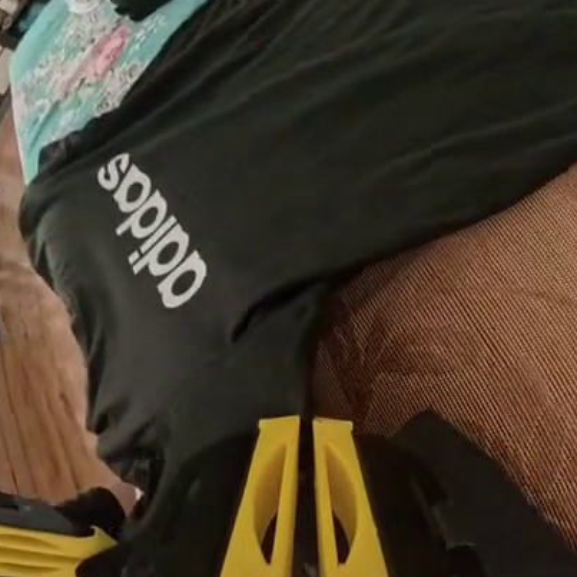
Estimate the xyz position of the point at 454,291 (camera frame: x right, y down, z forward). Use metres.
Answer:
(0.116, -0.003, 0.274)

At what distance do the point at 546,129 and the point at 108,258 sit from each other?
436 millimetres

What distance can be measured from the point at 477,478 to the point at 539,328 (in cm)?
11.7

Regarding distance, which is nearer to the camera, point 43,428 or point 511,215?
point 511,215

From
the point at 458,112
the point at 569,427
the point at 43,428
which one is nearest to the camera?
the point at 569,427

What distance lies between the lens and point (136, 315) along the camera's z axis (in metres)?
0.40

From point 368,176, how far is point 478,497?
245 millimetres

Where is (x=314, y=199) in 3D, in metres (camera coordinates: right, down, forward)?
(0.021, -0.074, 0.340)

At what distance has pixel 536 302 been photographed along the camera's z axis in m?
0.24

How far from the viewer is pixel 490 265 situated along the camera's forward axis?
26.7 centimetres

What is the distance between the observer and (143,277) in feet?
1.34

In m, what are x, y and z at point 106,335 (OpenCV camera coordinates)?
(-0.193, 0.041, 0.405)

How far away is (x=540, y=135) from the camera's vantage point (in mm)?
262

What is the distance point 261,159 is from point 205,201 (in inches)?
2.68

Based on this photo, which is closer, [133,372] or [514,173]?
[514,173]

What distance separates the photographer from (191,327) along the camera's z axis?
1.178ft

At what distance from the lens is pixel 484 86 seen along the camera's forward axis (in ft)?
0.95

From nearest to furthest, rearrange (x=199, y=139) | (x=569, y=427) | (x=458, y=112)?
(x=569, y=427) → (x=458, y=112) → (x=199, y=139)

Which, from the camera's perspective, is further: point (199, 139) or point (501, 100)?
point (199, 139)

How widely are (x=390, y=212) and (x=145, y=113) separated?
36.9 cm

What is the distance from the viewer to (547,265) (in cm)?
24.7

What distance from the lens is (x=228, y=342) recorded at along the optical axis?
1.098 ft

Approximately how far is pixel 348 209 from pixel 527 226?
0.13m
